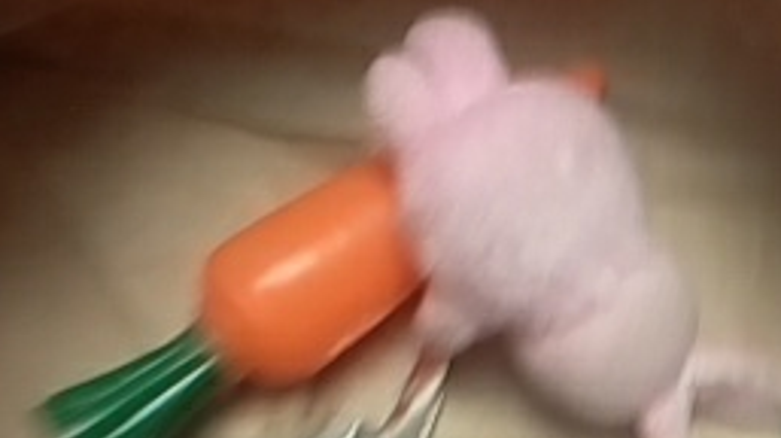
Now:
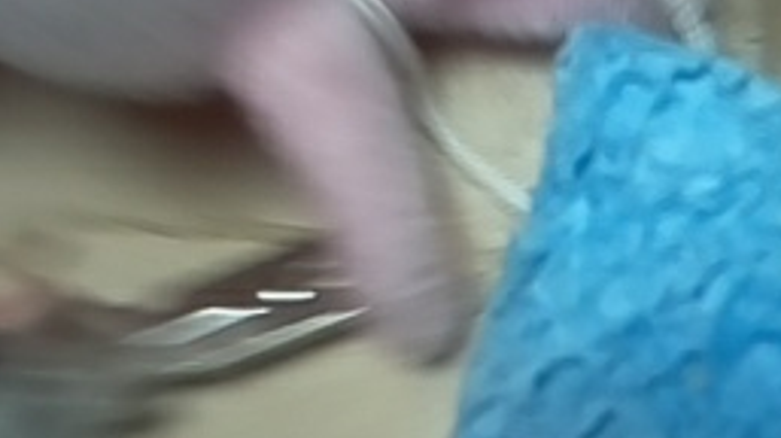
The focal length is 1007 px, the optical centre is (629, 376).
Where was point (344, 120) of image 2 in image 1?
out of view
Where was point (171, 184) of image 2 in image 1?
out of view
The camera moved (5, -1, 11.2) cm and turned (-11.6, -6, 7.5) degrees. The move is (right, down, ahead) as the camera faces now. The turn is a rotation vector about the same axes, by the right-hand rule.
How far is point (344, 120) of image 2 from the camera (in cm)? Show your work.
In image 1: out of view, so can't triangulate
Estimated depth ≈ 7.6 cm
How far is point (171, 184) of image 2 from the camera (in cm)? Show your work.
In image 1: out of view, so can't triangulate
Estimated depth ≈ 9.2 cm
